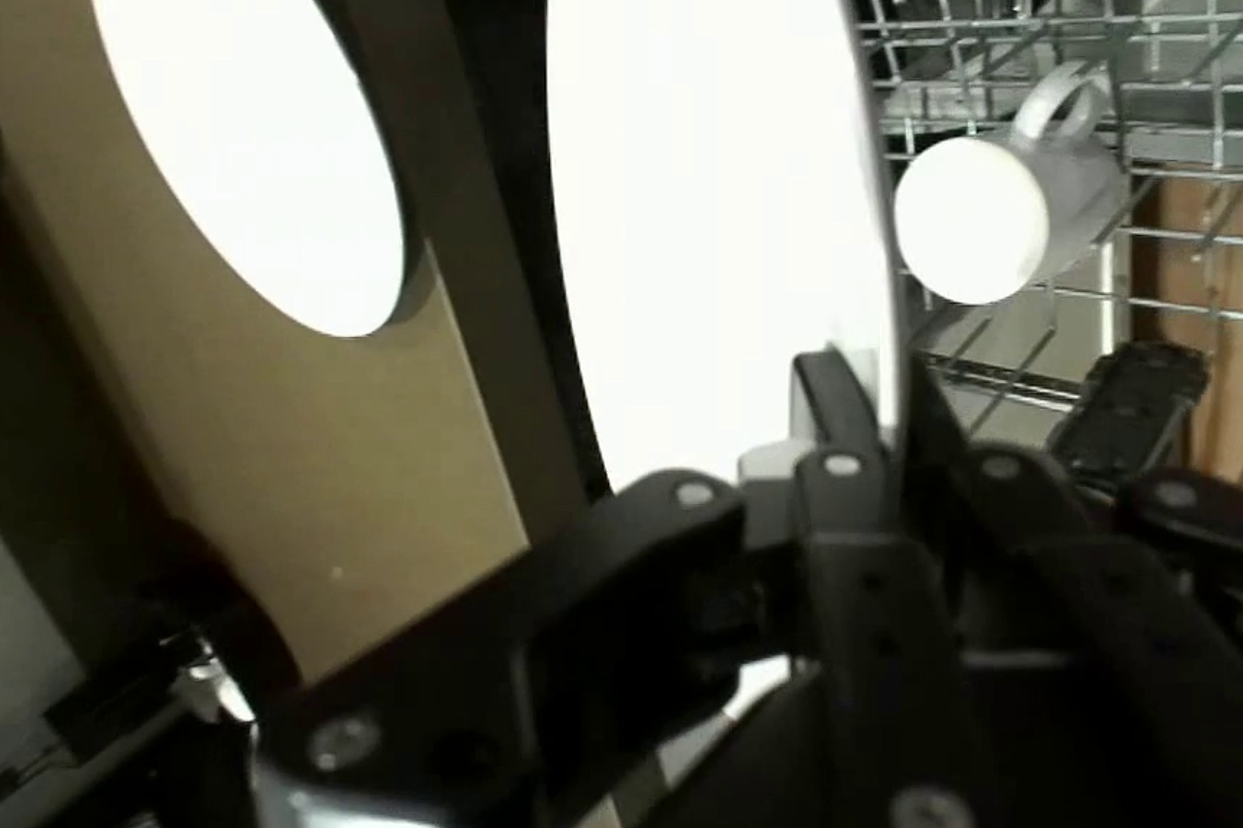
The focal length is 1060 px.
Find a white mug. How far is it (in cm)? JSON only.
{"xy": [1007, 198], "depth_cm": 51.4}
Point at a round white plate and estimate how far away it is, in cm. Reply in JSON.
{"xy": [226, 56], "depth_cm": 43.6}
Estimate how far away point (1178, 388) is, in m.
0.58
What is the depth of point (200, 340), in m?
0.66
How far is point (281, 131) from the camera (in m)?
0.44
